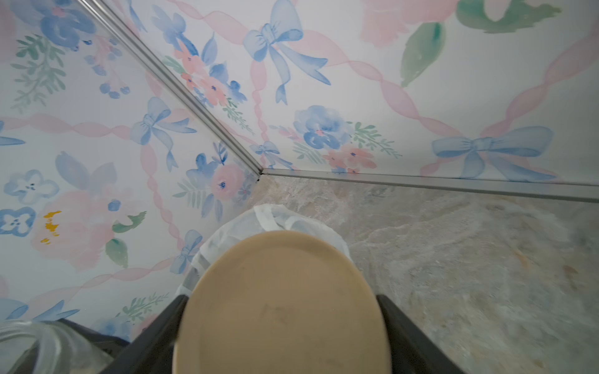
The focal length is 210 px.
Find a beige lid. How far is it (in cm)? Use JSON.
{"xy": [281, 312], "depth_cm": 7.9}
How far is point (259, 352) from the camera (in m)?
0.073
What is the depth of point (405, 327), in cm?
7.3
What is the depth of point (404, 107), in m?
0.377
